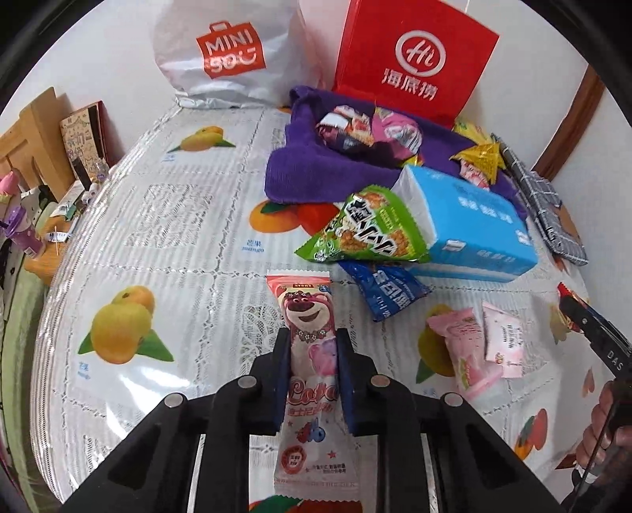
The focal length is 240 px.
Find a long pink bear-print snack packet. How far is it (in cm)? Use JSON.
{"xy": [310, 355], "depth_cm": 10.3}
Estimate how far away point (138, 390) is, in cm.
11.2
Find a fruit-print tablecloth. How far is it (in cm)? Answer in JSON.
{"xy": [178, 237], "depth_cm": 17.6}
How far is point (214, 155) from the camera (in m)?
0.234
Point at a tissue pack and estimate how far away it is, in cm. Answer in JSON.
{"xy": [470, 225], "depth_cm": 15.6}
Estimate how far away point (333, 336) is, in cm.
11.1
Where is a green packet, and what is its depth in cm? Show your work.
Location: (367, 229)
Endpoints: (362, 190), (362, 260)
Size in the image = 260 - 190 = 70 px
True size ≈ 4.8 cm
Depth = focal length · true size / size in the image = 240 · 4.8 / 70 = 16.5 cm
